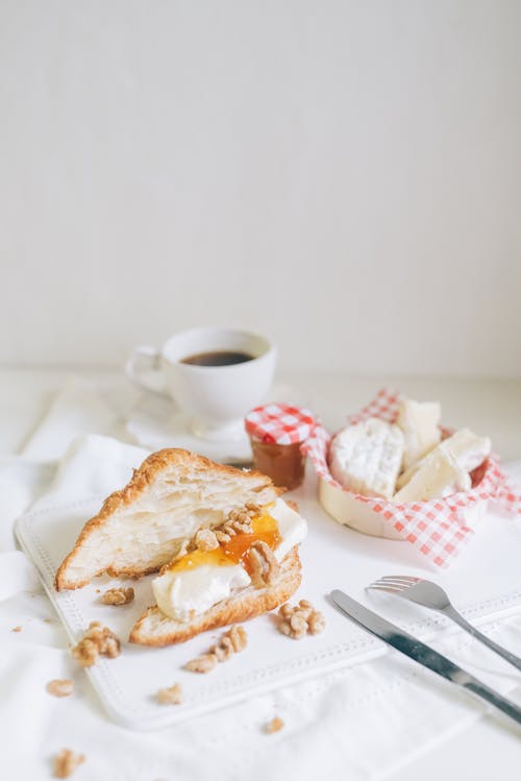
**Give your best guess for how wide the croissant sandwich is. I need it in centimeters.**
14.1 cm

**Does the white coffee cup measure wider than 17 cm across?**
no

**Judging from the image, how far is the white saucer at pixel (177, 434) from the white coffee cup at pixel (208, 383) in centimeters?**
6.0 cm

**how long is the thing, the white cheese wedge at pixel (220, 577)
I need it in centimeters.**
10.0 cm

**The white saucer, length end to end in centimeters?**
13.9 cm

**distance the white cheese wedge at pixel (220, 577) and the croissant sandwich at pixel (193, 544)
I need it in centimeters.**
3.9 cm

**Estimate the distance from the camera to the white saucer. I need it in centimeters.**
96.0 cm

